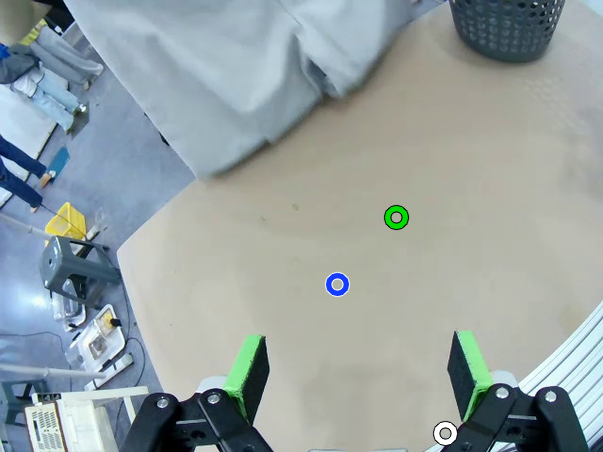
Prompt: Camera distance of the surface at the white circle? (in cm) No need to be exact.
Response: 36

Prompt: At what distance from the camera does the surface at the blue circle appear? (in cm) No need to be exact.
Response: 48

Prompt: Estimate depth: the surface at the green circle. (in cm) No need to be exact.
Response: 47

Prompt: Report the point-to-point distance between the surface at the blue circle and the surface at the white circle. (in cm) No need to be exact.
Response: 26

